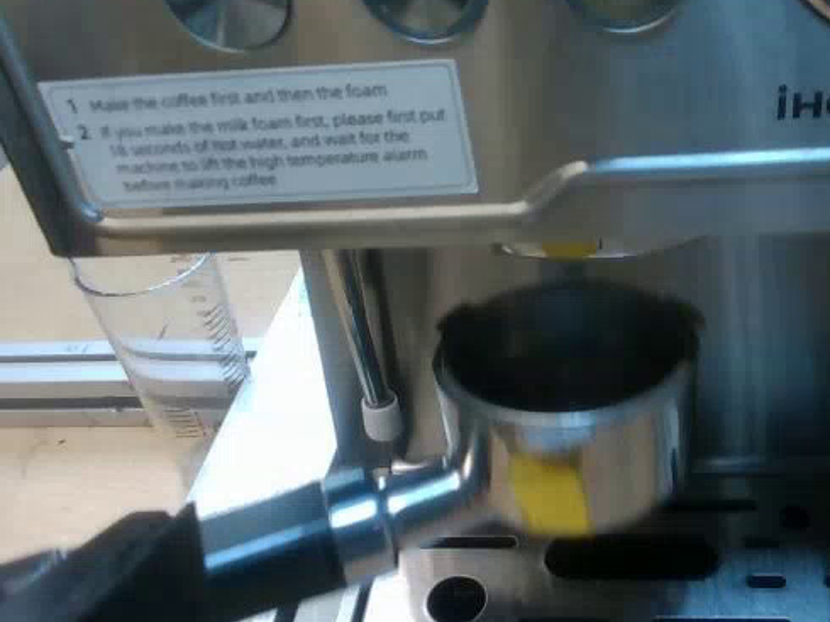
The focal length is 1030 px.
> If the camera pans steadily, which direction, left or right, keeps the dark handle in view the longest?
Left.
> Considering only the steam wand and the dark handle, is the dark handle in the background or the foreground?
The foreground.
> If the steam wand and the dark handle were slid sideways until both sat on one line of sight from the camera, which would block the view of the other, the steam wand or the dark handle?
The dark handle.
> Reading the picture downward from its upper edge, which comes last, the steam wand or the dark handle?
The dark handle.
